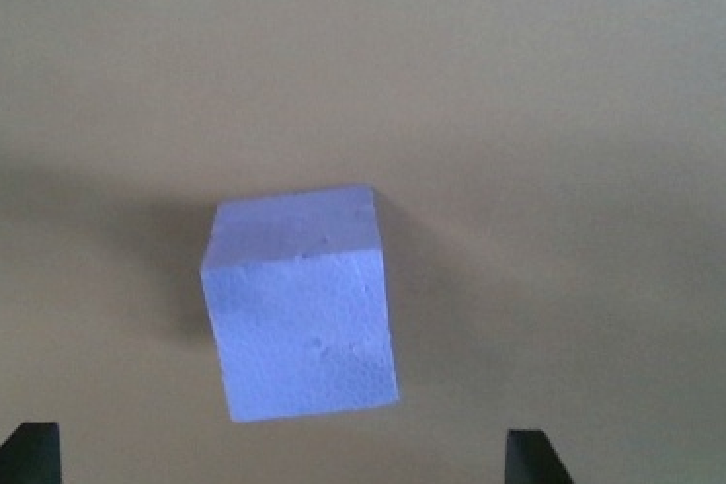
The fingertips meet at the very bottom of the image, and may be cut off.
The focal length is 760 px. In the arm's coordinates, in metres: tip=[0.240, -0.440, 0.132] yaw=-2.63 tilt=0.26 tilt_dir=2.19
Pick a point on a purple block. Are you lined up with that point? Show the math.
Purple block: pixel (293, 276)
Going straight down, the gripper lands at: (291, 291)
Offset right in the image ≈ 0.001 m
Offset up in the image ≈ 0.005 m
Image right, in the arm's axes = (cos(yaw), sin(yaw)) = (cos(-2.63), sin(-2.63)) = (-0.872, -0.490)
Image up, in the arm's axes = (-sin(yaw), cos(yaw)) = (0.490, -0.872)
Move = offset right × image right + offset up × image up = 0.001 × (-0.872, -0.490) + 0.005 × (0.490, -0.872) = (0.002, -0.005) m
Target = tip + move = (0.240, -0.440) + (0.002, -0.005) = (0.242, -0.445) m
Distance to move = √(0.002² + (-0.005)²) = 0.005 m
Lined up (within 0.02 m)? 0.005 < 0.02, so yes
